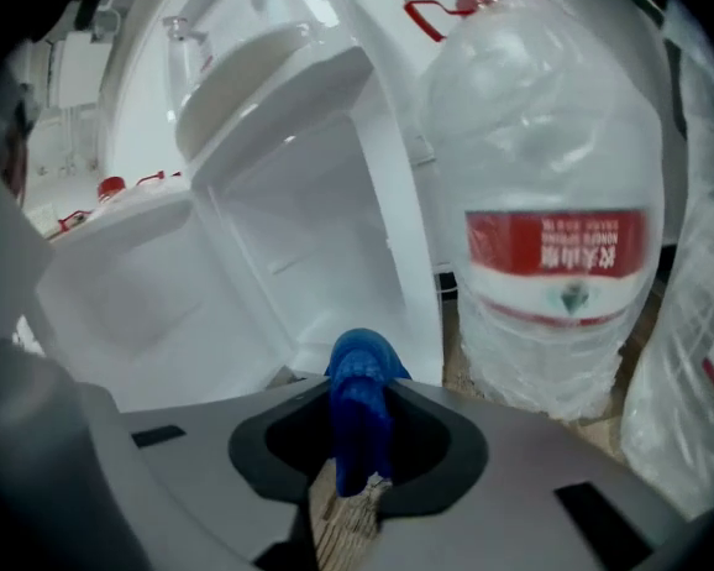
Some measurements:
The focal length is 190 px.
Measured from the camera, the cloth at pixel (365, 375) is 0.090 meters away.
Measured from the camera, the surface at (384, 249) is 0.349 meters away.
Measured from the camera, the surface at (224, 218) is 0.254 meters away.
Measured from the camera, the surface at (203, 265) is 0.231 meters away.
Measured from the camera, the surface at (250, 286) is 0.295 meters away.
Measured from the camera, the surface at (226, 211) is 0.253 meters away.
